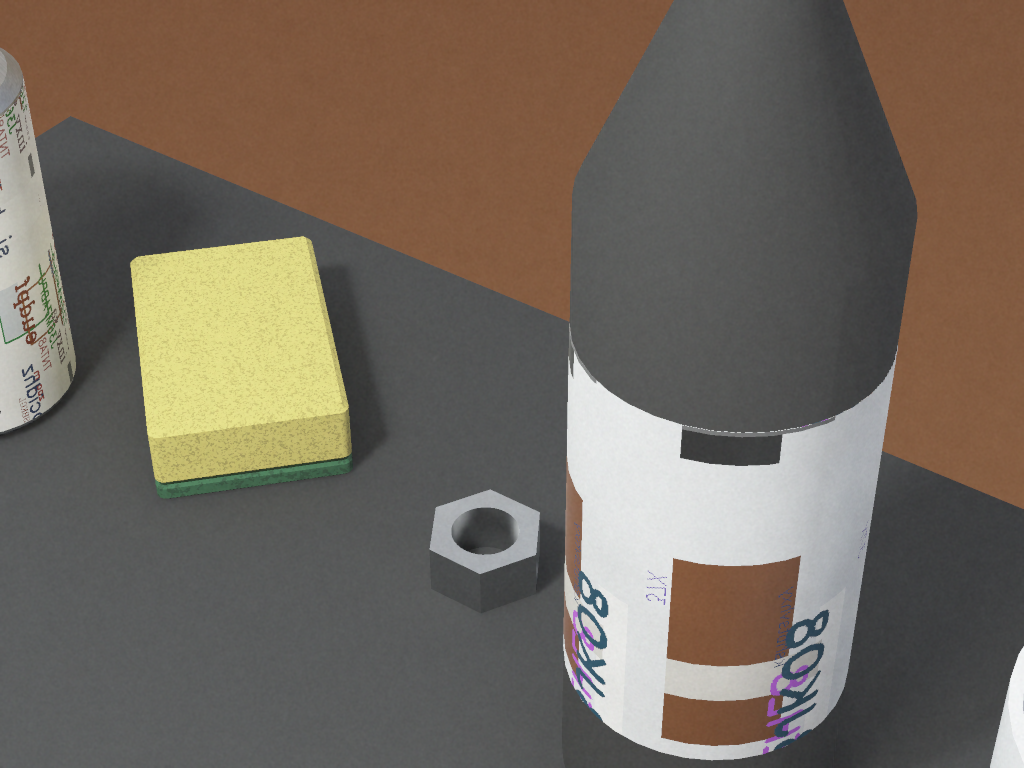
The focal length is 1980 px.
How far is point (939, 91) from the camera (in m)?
2.482
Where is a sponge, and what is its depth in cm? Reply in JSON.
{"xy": [239, 368], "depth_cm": 64.1}
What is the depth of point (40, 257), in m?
0.634
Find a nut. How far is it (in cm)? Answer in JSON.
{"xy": [490, 571], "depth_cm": 58.6}
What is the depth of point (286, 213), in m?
0.759
